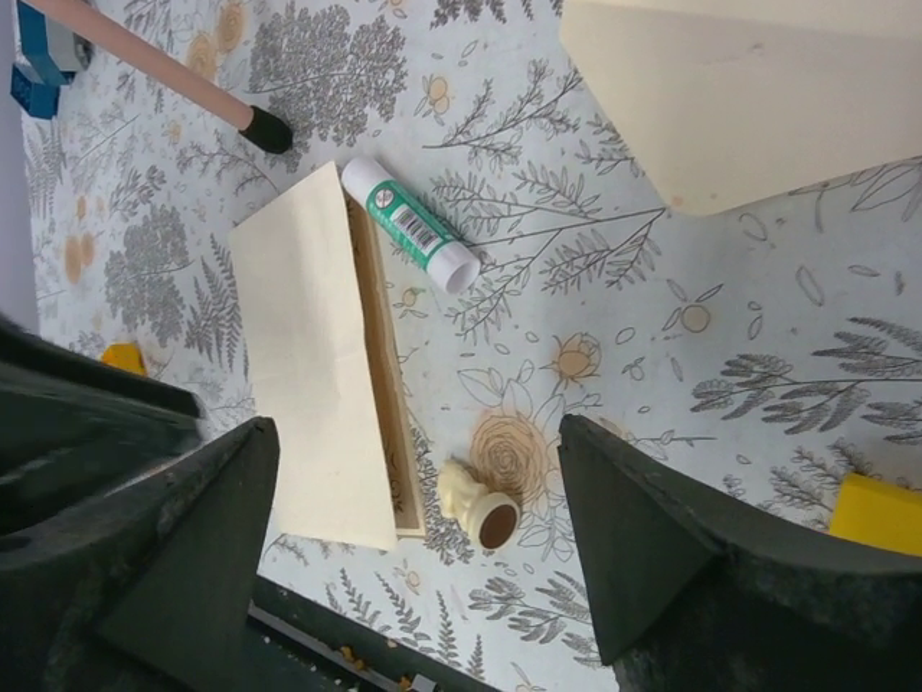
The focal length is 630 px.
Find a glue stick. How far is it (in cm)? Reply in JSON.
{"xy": [404, 216], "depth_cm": 27.0}
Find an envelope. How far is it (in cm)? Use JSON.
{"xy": [764, 94], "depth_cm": 18.6}
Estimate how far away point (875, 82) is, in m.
0.170
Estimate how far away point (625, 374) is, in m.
0.227
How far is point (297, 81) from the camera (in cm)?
33.9
